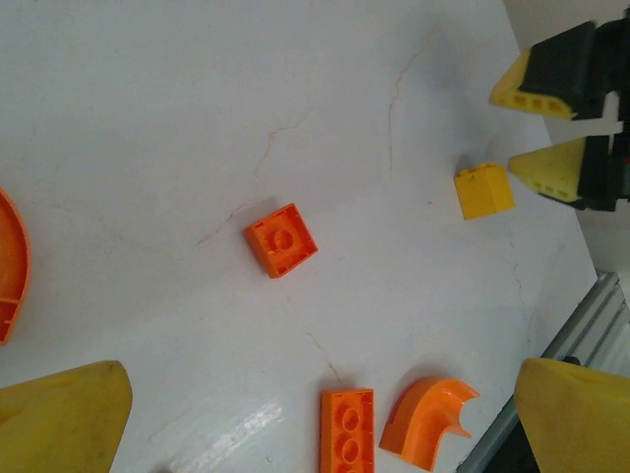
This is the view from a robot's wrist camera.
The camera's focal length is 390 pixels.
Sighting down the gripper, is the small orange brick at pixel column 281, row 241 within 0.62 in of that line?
No
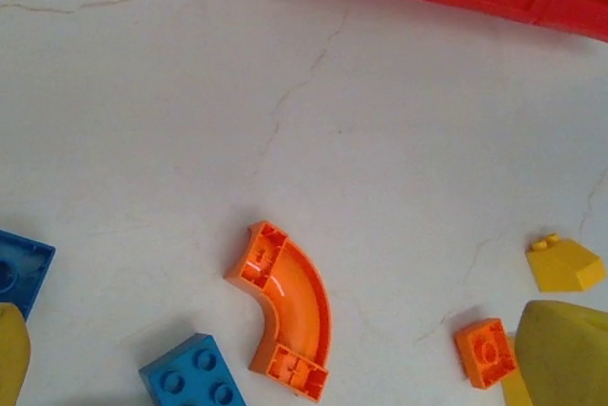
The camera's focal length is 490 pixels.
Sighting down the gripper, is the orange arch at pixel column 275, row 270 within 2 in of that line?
No
